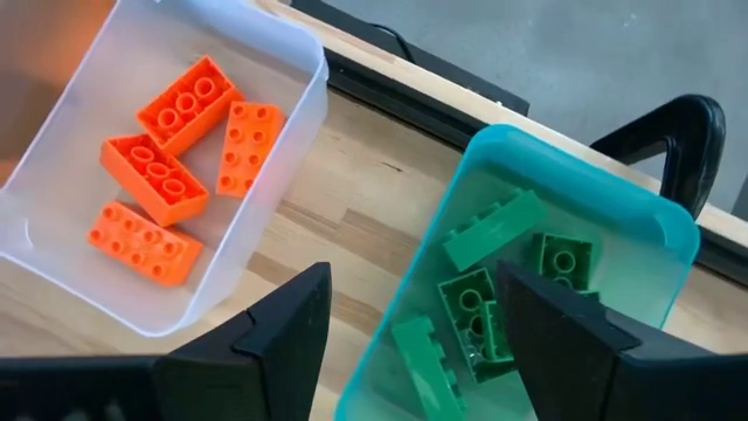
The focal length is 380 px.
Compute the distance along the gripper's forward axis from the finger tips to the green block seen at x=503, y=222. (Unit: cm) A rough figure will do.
I'd say 12 centimeters.
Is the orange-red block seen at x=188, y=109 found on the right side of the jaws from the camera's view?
No.
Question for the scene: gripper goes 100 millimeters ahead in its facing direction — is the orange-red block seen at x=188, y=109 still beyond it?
Yes.
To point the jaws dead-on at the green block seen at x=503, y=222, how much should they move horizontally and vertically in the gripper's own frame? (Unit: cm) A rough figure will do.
The sideways and vertical offset from the gripper's axis to the green block seen at x=503, y=222 is 6 centimeters to the right and 3 centimeters down.
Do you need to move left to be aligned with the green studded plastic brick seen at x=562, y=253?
No.
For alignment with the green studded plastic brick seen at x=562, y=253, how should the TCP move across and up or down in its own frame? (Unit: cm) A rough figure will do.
Move 10 centimeters to the right and 5 centimeters down.
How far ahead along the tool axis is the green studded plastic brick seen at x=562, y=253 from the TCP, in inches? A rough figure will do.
Looks like 4 inches.
